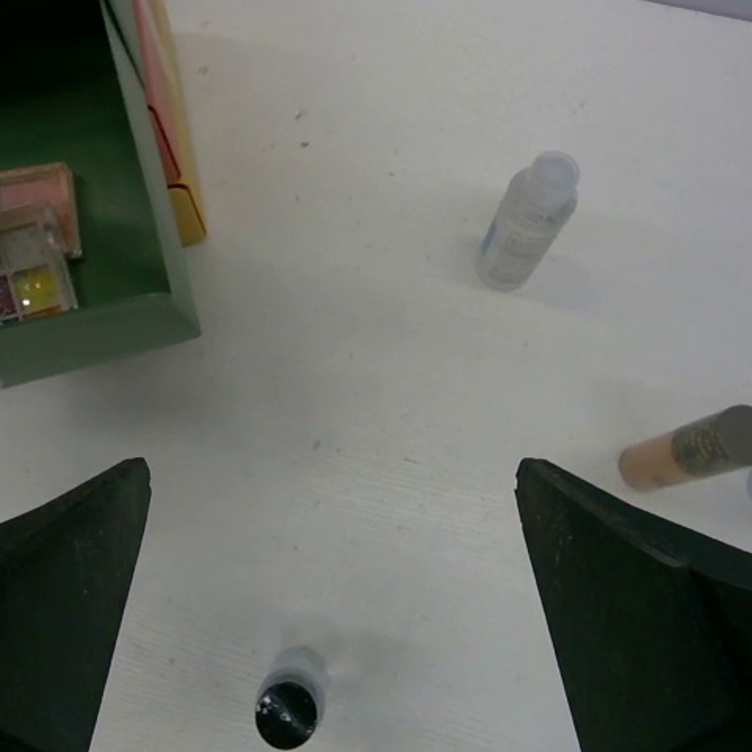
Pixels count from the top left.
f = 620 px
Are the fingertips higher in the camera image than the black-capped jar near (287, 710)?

Yes.

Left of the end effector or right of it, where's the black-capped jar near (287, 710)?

To center on the black-capped jar near (287, 710), the arm must translate left.

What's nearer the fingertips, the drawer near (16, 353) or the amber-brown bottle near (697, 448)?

Between the amber-brown bottle near (697, 448) and the drawer near (16, 353), the end-of-arm tool is nearest to the drawer.

